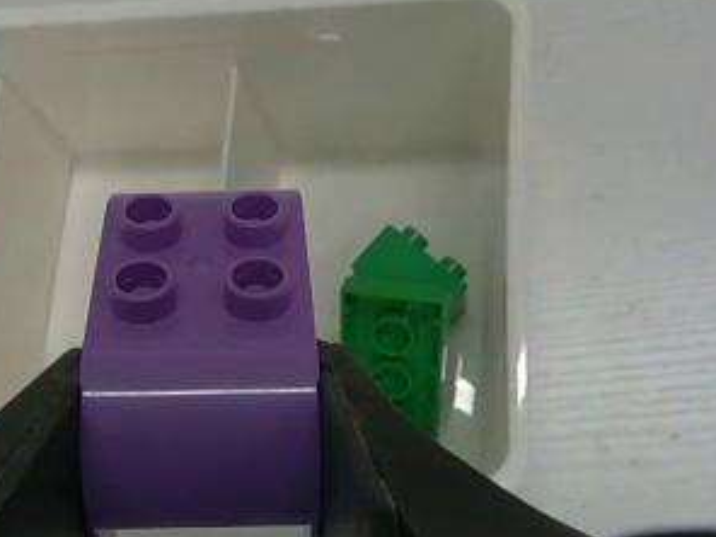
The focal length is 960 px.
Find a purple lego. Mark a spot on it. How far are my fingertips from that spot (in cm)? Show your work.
Where the fingertips would meet: pixel (208, 367), depth: about 14.9 cm
Purple lego: pixel (201, 339), depth: about 12.8 cm
Ahead = object depth - fingertip depth = 12.8 - 14.9 = -2.1 cm
Right of the fingertips: about 0.0 cm
Down from the fingertips: about -0.6 cm
Total distance = sqrt(ahead^2 + right^2 + down^2) = sqrt((-2.1)^2 + 0.0^2 + (-0.6)^2) = 2.2 cm
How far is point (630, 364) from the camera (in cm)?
30.9
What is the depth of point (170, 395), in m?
0.121
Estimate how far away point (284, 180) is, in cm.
35.7
